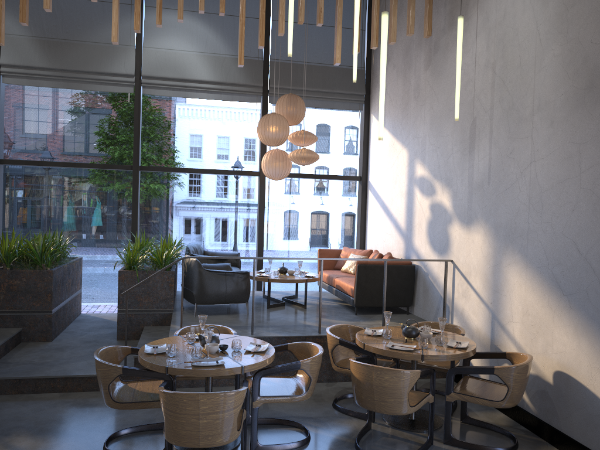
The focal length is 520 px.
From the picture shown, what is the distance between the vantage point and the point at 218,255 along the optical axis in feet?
28.1

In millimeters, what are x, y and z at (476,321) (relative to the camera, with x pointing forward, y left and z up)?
(5633, -1909, -1045)

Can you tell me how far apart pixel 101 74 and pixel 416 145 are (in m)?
5.04

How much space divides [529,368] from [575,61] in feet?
8.35

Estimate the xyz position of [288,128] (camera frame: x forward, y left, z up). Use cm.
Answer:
(743, 16, 139)

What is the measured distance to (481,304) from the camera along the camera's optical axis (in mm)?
5531

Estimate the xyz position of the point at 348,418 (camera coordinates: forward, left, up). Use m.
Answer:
(4.83, -0.45, -1.80)

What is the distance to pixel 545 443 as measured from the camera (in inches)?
175

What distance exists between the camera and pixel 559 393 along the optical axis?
435 cm

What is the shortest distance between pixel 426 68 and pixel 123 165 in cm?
490

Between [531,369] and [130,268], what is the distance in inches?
189

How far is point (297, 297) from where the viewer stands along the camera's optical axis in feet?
27.1

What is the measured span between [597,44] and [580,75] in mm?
260

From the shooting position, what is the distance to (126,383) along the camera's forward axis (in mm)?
4346

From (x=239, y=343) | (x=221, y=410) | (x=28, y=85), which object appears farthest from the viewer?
(x=28, y=85)

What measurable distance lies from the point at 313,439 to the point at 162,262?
344cm

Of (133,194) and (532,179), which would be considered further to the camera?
(133,194)

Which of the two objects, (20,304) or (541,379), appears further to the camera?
(20,304)

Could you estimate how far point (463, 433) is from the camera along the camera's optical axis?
4.57m

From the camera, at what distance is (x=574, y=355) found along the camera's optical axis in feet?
13.8

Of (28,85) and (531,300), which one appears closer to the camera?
(531,300)

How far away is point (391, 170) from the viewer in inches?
320

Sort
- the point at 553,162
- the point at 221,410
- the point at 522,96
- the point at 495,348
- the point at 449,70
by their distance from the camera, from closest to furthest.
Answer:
the point at 221,410 → the point at 553,162 → the point at 522,96 → the point at 495,348 → the point at 449,70
